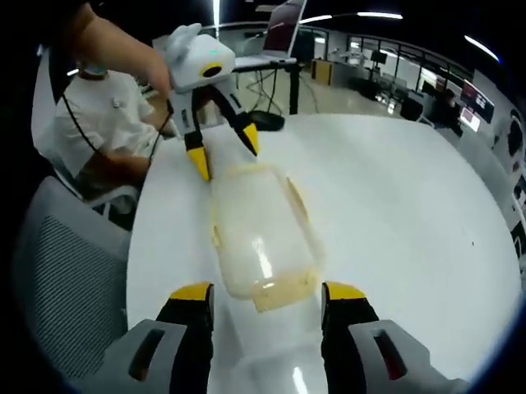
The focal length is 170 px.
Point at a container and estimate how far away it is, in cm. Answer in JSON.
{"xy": [263, 238], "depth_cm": 20.2}
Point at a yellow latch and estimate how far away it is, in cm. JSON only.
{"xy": [283, 291], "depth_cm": 16.1}
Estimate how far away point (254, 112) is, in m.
0.364
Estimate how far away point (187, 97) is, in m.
0.186
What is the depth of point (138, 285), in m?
0.158
